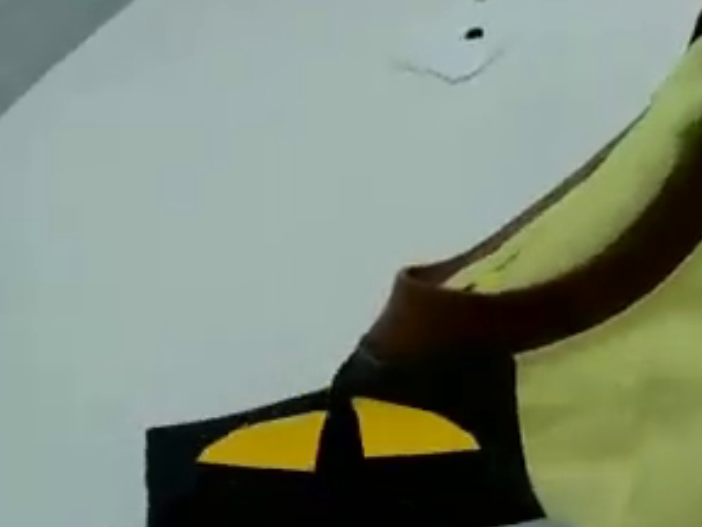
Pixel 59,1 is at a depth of 65.6 cm.
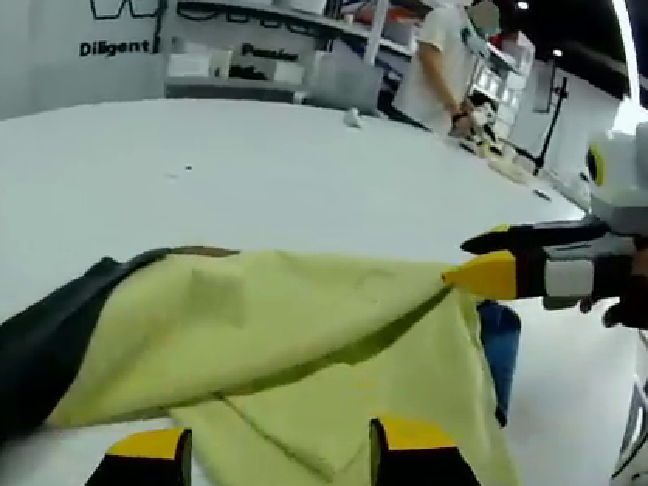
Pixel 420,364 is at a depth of 22.4 cm.
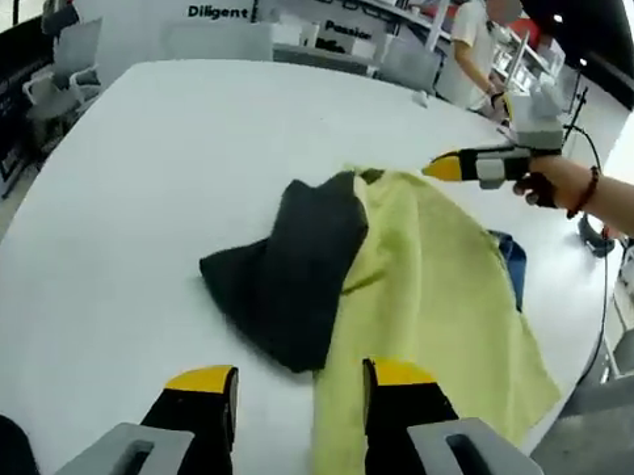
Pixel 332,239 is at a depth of 23.2 cm.
